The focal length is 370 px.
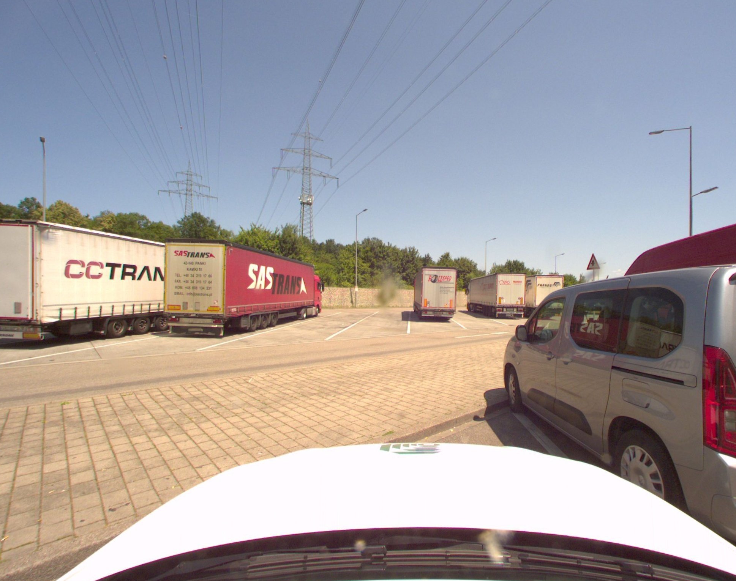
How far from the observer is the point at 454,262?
69.6 m

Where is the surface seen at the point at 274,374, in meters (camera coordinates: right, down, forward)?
(-1.75, 1.60, 7.24)

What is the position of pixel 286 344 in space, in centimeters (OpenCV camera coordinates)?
(-304, 204, 1448)

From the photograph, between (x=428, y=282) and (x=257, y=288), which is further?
(x=428, y=282)

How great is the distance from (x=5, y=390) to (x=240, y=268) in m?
10.3

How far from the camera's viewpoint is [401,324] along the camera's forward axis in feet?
79.7

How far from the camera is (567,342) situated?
3.42 meters

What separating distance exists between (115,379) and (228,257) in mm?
8769

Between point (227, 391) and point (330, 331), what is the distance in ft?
44.0

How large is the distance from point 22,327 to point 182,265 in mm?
5097

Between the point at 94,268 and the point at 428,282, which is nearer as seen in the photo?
the point at 94,268

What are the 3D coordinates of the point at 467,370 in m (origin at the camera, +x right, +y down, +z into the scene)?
(2.14, 1.67, 7.53)

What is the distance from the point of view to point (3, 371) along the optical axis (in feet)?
31.0

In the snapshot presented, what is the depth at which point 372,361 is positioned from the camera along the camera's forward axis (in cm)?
855

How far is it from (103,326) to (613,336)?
17269 mm

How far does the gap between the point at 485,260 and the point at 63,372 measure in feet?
214

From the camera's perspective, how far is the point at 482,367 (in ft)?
25.5

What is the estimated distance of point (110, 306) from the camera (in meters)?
15.3

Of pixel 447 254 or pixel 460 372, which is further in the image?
pixel 447 254

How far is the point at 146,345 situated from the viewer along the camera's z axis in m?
13.8

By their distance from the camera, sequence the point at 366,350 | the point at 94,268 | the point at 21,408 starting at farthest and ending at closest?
the point at 94,268, the point at 366,350, the point at 21,408

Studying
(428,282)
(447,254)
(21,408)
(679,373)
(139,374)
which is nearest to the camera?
(679,373)

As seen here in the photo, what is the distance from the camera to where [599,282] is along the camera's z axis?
119 inches
